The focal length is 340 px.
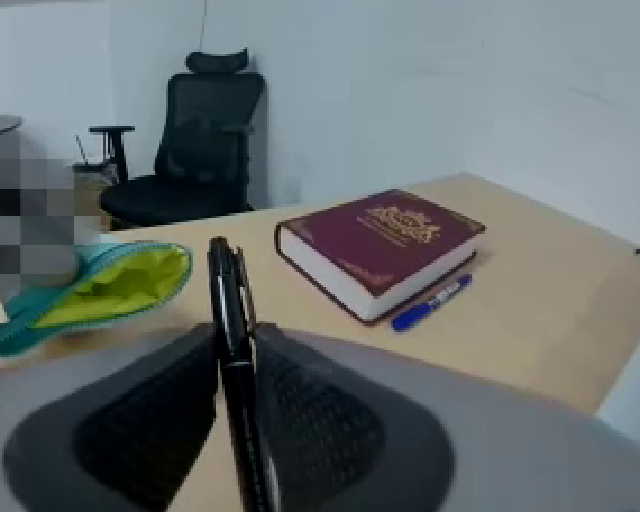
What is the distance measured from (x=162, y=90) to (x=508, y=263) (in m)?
1.738

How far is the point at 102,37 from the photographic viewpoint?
1243 millimetres

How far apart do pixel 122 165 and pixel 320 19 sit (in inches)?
39.78

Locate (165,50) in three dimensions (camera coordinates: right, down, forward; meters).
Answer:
(-0.784, -1.046, 1.407)

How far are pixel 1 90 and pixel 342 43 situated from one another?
5.627 ft

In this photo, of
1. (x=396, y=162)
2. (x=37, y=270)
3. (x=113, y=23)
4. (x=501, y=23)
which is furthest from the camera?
(x=113, y=23)

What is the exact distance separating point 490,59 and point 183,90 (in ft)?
4.338

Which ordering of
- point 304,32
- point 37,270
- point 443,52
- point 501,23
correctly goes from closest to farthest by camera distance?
point 37,270, point 501,23, point 443,52, point 304,32

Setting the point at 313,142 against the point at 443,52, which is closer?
the point at 443,52

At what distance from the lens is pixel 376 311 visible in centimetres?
33.8

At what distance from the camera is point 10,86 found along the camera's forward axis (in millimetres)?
1116

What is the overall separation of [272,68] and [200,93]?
368mm

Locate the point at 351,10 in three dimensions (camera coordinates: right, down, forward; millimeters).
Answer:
(130, -729, 867)

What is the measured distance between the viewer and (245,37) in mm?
1461

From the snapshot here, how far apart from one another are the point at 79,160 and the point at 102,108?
0.323 m

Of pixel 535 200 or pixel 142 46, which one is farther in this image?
pixel 142 46

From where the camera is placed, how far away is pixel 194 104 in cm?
138.9

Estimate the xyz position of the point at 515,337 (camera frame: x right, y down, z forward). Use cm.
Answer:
(19.4, 8.7, 34.0)

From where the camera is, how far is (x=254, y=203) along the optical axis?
1.873 meters

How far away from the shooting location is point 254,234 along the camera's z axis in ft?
1.515

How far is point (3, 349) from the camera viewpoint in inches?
6.22

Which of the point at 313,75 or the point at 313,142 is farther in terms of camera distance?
the point at 313,142

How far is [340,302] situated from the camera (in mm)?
364
